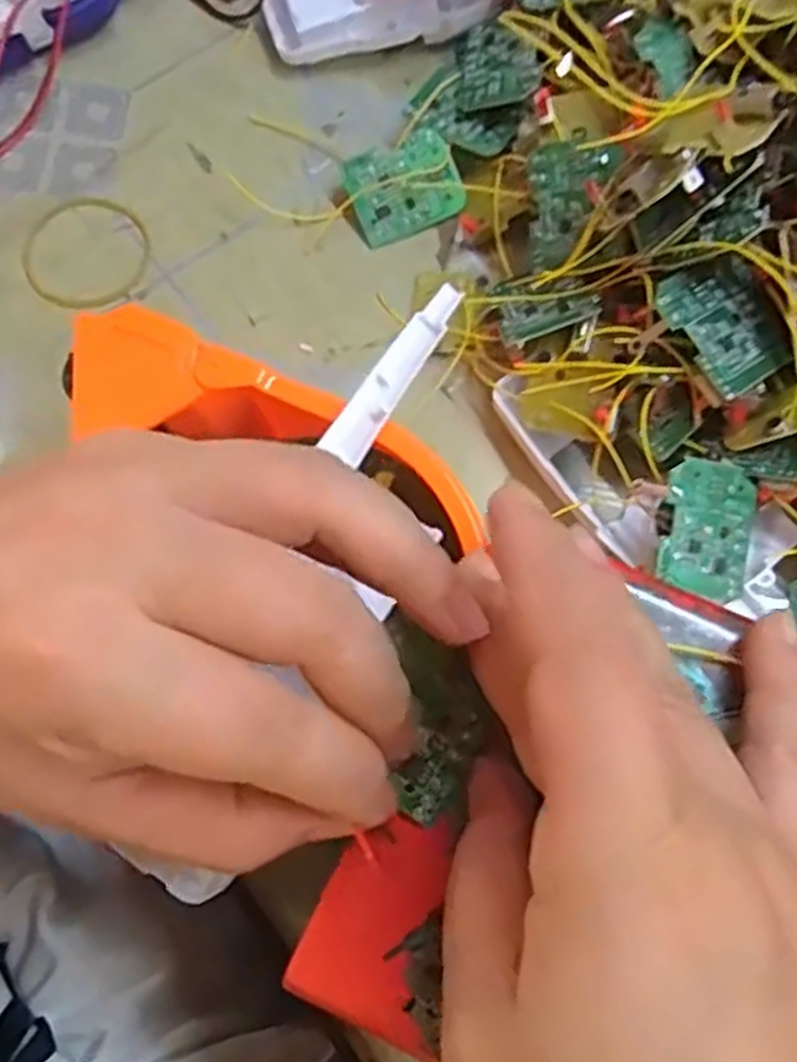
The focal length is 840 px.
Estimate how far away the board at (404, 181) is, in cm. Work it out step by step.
Endpoints: (352, 209), (456, 166)
Real span ≈ 4.4 cm
Span in the image = √((456 − 352)² + (209 − 166)²) = 113 px
Depth = focal length × real span ÷ span in the image = 840 × 4.4 ÷ 113 = 32.7 cm
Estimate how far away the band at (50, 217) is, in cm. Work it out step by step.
Endpoints: (20, 254), (152, 254)
Real span ≈ 5.1 cm
Span in the image = 152 − 20 = 132 px
Depth = focal length × real span ÷ span in the image = 840 × 5.1 ÷ 132 = 32.5 cm
